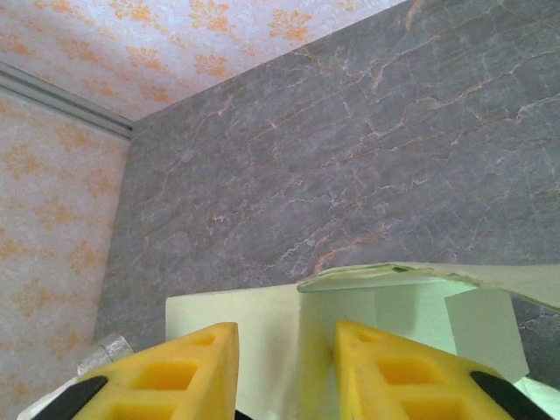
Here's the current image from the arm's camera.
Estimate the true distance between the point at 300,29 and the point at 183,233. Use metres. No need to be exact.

0.31 metres

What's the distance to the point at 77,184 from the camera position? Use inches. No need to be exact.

24 inches

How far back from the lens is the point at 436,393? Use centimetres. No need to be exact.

6 centimetres

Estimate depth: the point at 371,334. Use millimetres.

81 millimetres

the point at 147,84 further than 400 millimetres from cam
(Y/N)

Y

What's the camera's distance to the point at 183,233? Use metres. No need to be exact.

0.50 metres

